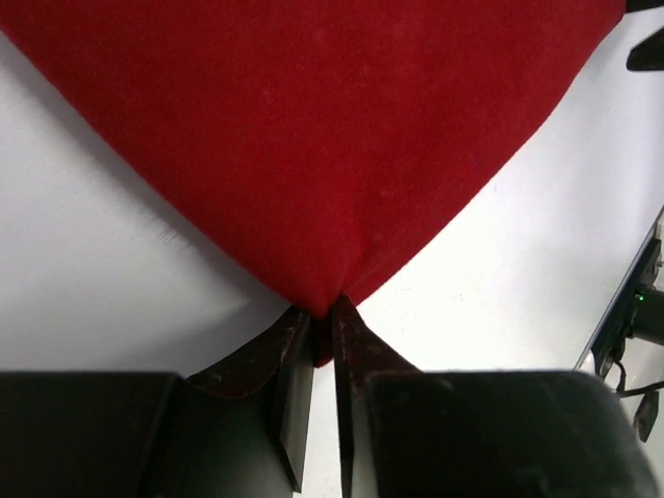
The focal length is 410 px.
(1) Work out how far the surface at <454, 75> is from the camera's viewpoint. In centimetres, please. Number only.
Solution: 16.2
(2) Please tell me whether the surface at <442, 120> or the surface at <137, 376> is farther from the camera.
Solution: surface at <442, 120>
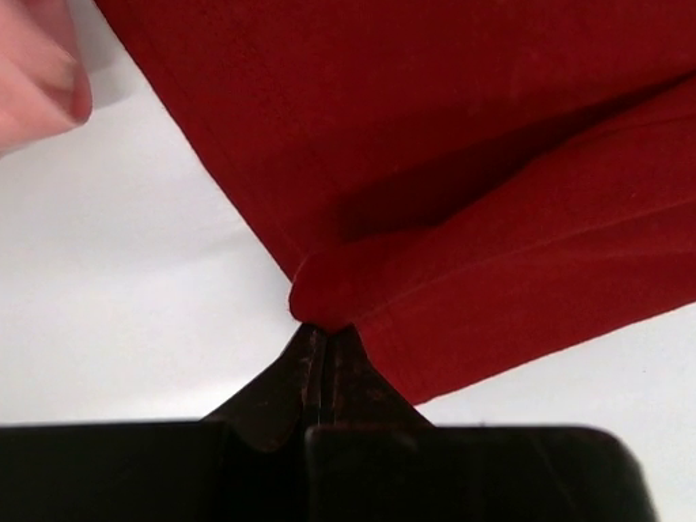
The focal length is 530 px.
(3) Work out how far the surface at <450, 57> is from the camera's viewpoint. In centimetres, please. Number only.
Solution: 15.1
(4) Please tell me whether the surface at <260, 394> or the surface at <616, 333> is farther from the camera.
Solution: surface at <616, 333>
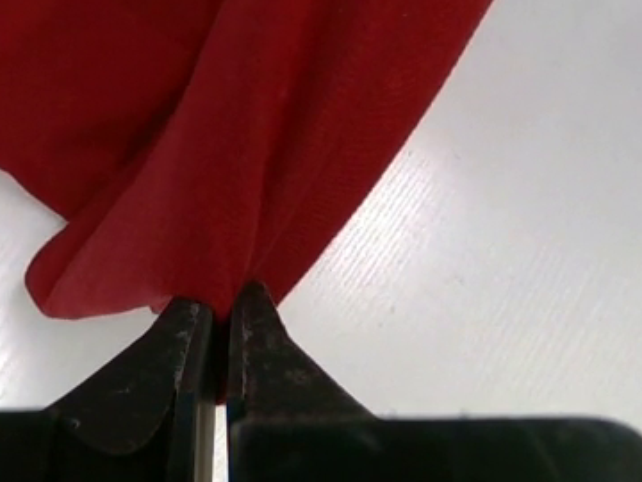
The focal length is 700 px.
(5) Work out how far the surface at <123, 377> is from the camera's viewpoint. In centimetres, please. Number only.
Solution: 8.8
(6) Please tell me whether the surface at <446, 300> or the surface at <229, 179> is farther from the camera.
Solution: surface at <446, 300>
